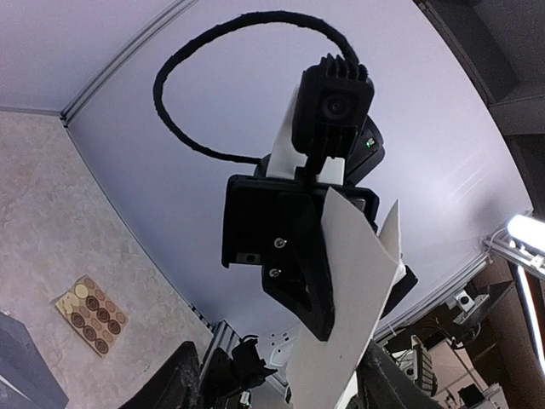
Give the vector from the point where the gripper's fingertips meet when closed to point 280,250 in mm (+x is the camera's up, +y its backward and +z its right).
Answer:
(23, -88, 3)

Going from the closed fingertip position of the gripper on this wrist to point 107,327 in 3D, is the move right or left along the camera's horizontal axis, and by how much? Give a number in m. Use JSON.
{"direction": "left", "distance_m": 0.285}

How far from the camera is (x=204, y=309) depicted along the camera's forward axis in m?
0.78

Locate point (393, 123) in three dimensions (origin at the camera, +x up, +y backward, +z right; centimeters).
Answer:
(19.7, -66.9, 29.0)

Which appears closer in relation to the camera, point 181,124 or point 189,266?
point 181,124

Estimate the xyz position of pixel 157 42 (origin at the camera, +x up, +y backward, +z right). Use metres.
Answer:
(0.424, -0.667, -0.304)

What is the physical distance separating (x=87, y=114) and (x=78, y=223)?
37.0cm

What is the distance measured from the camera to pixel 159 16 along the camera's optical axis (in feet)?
2.07

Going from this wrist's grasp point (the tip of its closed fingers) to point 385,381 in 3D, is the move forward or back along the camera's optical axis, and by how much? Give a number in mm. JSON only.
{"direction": "back", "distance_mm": 31}

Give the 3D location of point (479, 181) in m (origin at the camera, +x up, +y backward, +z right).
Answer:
(0.064, -0.675, 0.550)

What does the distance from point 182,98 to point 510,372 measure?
228.41 inches

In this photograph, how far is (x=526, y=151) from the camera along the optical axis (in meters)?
2.31

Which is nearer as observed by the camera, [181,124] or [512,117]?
[181,124]

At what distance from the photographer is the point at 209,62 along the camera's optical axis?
671 millimetres

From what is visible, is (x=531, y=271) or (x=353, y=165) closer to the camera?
(x=353, y=165)

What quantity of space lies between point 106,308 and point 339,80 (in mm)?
520

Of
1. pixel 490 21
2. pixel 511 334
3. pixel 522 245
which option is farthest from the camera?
pixel 511 334

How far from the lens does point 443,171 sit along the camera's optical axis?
2.228 feet

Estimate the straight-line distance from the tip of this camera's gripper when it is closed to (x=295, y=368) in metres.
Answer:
0.08

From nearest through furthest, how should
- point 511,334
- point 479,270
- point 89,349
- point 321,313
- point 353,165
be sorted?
point 321,313 → point 353,165 → point 89,349 → point 479,270 → point 511,334

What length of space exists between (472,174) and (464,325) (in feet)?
1.29

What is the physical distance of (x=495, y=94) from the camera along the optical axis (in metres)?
2.30

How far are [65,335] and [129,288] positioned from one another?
0.21m

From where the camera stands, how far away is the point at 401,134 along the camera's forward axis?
672 mm

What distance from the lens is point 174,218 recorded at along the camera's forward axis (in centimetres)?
74.1

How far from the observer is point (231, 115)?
69.0cm

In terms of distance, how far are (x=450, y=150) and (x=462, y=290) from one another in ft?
1.27
